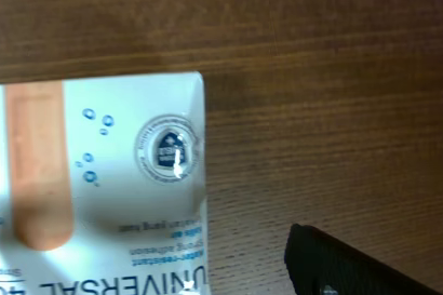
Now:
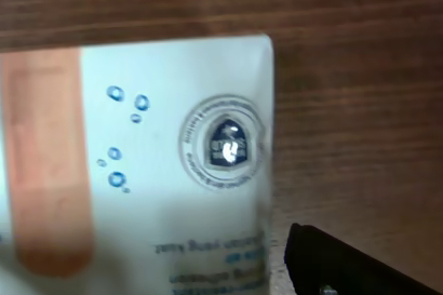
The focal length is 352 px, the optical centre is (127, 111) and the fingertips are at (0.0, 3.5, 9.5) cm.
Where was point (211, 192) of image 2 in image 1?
[158, 186]
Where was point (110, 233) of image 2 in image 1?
[85, 217]
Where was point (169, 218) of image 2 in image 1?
[128, 205]
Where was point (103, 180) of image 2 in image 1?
[79, 177]
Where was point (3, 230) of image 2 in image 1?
[5, 215]
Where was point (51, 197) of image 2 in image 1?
[41, 189]
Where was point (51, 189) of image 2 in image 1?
[41, 183]
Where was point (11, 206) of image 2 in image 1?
[12, 196]
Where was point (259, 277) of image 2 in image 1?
[197, 249]
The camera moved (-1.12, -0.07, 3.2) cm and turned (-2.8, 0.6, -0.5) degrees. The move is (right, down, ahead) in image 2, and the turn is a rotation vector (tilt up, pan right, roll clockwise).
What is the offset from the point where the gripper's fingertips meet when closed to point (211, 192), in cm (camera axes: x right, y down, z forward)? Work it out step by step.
Match in image 1: (158, 186)
Lens distortion: small
Corrected for the turn = (158, 186) rotated by (2.8, -0.6, 0.5) degrees = (153, 168)
Shift in x = 153 - 211 = -58 px
Pixels from centre = 153 - 127 = 26 px
Depth = (focal length · move right - pixels from centre · move ahead) / shift = (352 · (-1.12) - 26 · 3.2) / (-58) = (-394.24 - 83.2) / (-58) = -477.44 / (-58) = 8.2 cm
Right of the camera = (x - centre x) · depth / focal length = (211 - 127) · 8.2 / 352 = 2.0 cm
Down from the camera = (y - centre y) · depth / focal length = (192 - 111) · 8.2 / 352 = 1.9 cm
Offset = (right, down, depth) - fingertips = (2.0, 1.9, 8.2) - (0.0, 3.5, 9.5) = (2.0, -1.6, -1.3) cm
Between the fingers? no
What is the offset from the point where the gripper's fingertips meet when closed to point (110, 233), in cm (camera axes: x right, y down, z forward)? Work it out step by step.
Match in image 1: (85, 217)
Lens distortion: small
Corrected for the turn = (85, 217) rotated by (2.8, -0.6, 0.5) degrees = (81, 198)
Shift in y = 198 - 233 = -35 px
Pixels from centre = 198 - 111 = 87 px
Depth = (focal length · move down - pixels from centre · move ahead) / shift = (352 · (-0.07) - 87 · 3.2) / (-35) = (-24.64 - 278.4) / (-35) = -303.04 / (-35) = 8.7 cm
Right of the camera = (x - centre x) · depth / focal length = (110 - 127) · 8.7 / 352 = -0.4 cm
Down from the camera = (y - centre y) · depth / focal length = (233 - 111) · 8.7 / 352 = 3.0 cm
Offset = (right, down, depth) - fingertips = (-0.4, 3.0, 8.7) - (0.0, 3.5, 9.5) = (-0.4, -0.5, -0.8) cm
Between the fingers? yes
